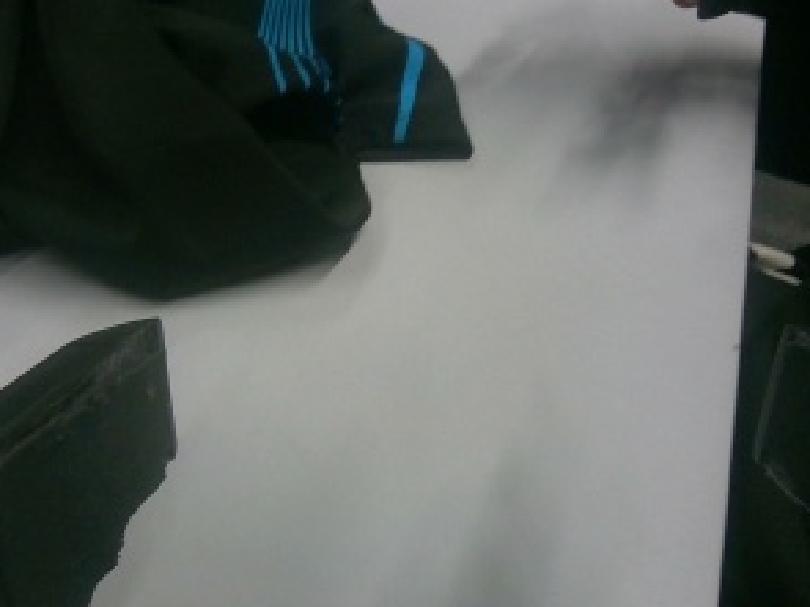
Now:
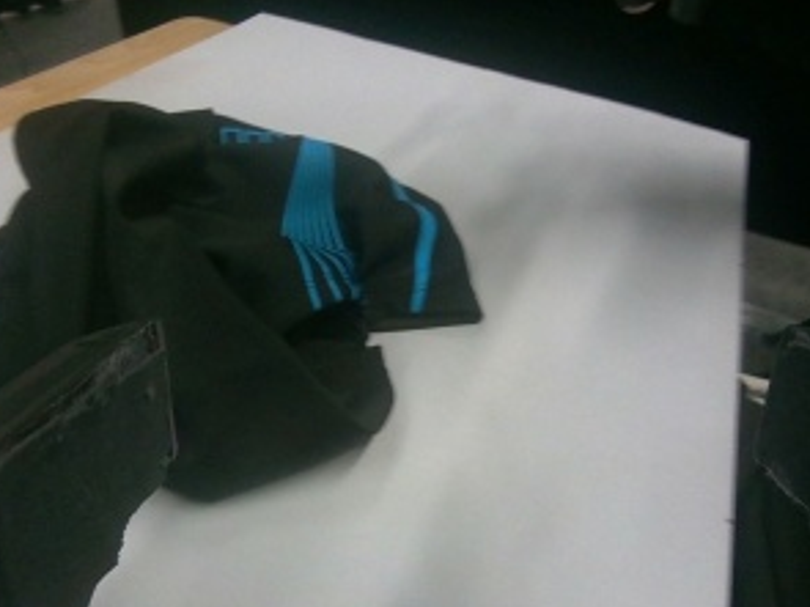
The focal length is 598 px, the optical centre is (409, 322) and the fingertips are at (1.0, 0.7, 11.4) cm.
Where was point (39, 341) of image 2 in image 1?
out of view
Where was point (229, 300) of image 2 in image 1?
[182, 74]
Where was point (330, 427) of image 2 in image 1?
[301, 225]
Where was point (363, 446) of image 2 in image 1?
[335, 261]
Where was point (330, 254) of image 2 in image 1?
[303, 55]
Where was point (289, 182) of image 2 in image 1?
out of view
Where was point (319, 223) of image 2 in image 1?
[295, 32]
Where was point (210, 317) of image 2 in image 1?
[158, 88]
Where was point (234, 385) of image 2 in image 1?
[186, 162]
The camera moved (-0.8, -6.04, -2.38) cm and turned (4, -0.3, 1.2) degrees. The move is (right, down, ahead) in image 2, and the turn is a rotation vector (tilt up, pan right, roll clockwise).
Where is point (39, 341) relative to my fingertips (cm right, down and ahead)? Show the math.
Same point in image 1: out of view, so can't triangulate
Estimated depth ~ 22.0 cm
Right of the camera = (x - centre x) * depth / focal length = (39 - 409) * 22.0 / 598 = -13.6 cm
Down from the camera = (y - centre y) * depth / focal length = (341 - 322) * 22.0 / 598 = 0.7 cm
From the fingertips = (right, down, depth) - fingertips = (-13.6, 0.7, 22.0) - (1.0, 0.7, 11.4) = (-14.6, 0.0, 10.6) cm
Would closing now pinch that exact spot? no
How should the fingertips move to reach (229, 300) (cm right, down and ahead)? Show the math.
Same point in image 1: (182, 74)
Lens distortion: small
Without the rotation = (182, 74) rotated by (-4, 0.3, -1.2) degrees = (187, 127)
Disparity in y = 127 - 300 = -173 px
Pixels from centre = 127 - 322 = -195 px
Depth = (focal length * move down - pixels from centre * move ahead) / disparity = (598 * (-6.04) - (-195) * (-2.38)) / (-173) = (-3611.92 - 464.1) / (-173) = -4076.02 / (-173) = 23.6 cm
Right of the camera = (x - centre x) * depth / focal length = (229 - 409) * 23.6 / 598 = -7.1 cm
Down from the camera = (y - centre y) * depth / focal length = (300 - 322) * 23.6 / 598 = -0.9 cm
From the fingertips = (right, down, depth) - fingertips = (-7.1, -0.9, 23.6) - (1.0, 0.7, 11.4) = (-8.1, -1.6, 12.2) cm
Would closing now pinch that exact spot? no
